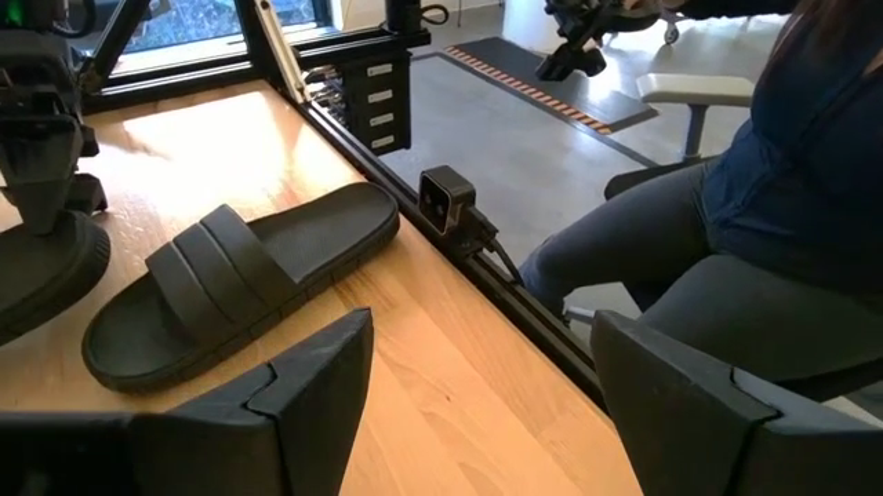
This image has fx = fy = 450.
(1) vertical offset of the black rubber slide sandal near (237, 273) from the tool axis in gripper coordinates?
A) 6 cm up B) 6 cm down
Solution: B
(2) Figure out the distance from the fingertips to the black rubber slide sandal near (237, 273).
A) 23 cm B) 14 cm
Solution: A
